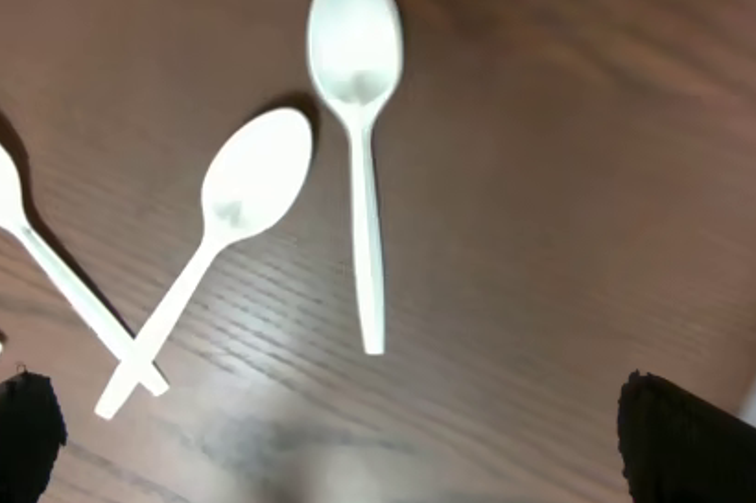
Prompt: From the fingertips, how would one move along the gripper's axes to arrive at the white plastic utensil near <353, 28>, in cm? Just the number. Count right and down and forward as positive.
Response: [+1.0, -2.7, +17.6]

